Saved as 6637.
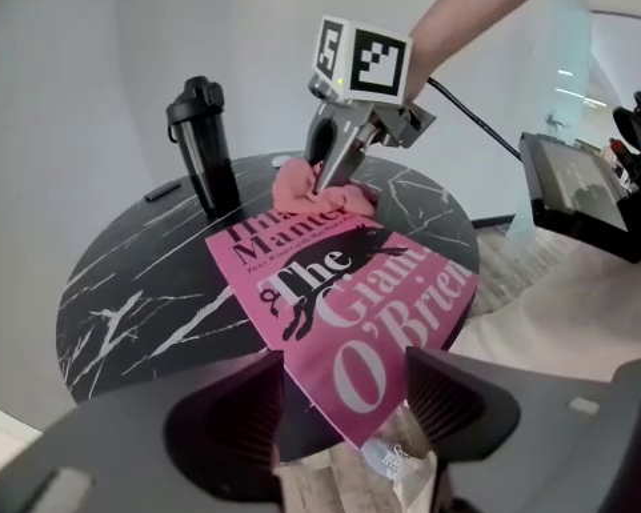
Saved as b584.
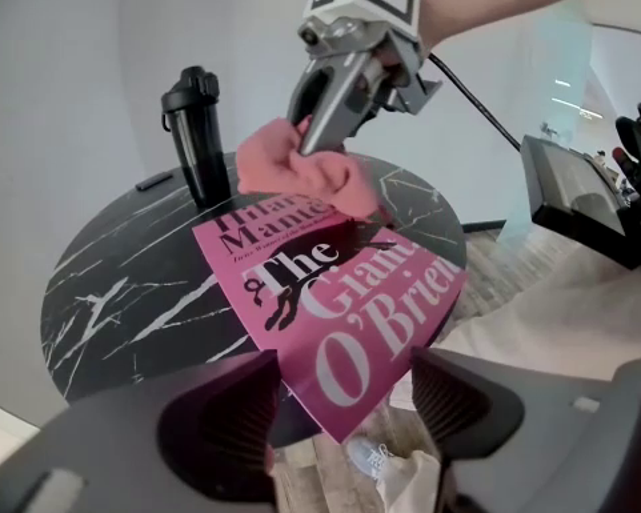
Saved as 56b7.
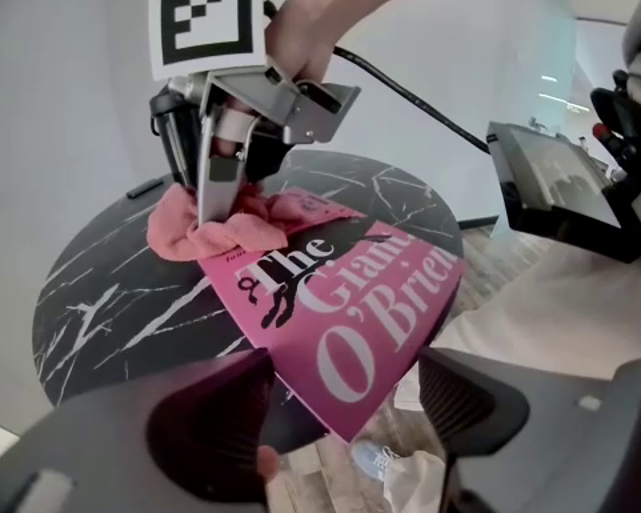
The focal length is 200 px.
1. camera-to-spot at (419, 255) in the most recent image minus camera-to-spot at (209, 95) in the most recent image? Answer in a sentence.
Relative to the spot at (209, 95) in the most recent image, the spot at (419, 255) in the most recent image is further back by 6.8 cm.
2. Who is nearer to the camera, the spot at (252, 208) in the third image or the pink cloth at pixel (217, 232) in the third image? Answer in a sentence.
Of the pink cloth at pixel (217, 232) in the third image and the spot at (252, 208) in the third image, the one nearer the lens is the pink cloth at pixel (217, 232) in the third image.
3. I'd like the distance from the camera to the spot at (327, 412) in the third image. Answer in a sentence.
The spot at (327, 412) in the third image is at a depth of 8.0 cm.
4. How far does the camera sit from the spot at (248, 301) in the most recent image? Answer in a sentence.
The estimated depth of the spot at (248, 301) in the most recent image from the camera is 13.3 cm.
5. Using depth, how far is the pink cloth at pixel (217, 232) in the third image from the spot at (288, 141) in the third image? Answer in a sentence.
The estimated distance from the spot at (288, 141) in the third image to the pink cloth at pixel (217, 232) in the third image is 9.5 cm.
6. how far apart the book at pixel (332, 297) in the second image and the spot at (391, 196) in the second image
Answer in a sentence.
The actual distance between the book at pixel (332, 297) in the second image and the spot at (391, 196) in the second image is close to 26.2 cm.
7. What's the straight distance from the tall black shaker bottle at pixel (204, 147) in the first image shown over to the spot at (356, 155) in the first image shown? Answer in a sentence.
Measured point to point, the tall black shaker bottle at pixel (204, 147) in the first image shown and the spot at (356, 155) in the first image shown are 23.3 cm apart.
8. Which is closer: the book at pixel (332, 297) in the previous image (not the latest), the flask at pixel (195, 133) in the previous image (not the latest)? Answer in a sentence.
In the depth comparison of the book at pixel (332, 297) in the previous image (not the latest) and the flask at pixel (195, 133) in the previous image (not the latest), the closer one is the book.
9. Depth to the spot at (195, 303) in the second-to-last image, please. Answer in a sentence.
The camera sees the spot at (195, 303) in the second-to-last image at a depth of 17.8 cm.
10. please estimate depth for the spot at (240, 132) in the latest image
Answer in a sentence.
Seen from the camera, the spot at (240, 132) in the latest image lies at a depth of 12.6 cm.
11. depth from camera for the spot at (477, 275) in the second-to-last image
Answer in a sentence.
The spot at (477, 275) in the second-to-last image is at a depth of 99.3 cm.
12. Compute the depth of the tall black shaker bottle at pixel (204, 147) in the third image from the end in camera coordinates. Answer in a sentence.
The tall black shaker bottle at pixel (204, 147) in the third image from the end is at a depth of 26.7 cm.
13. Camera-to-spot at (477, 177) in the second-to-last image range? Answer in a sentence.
Measured from the camera, the spot at (477, 177) in the second-to-last image is 101.5 cm away.
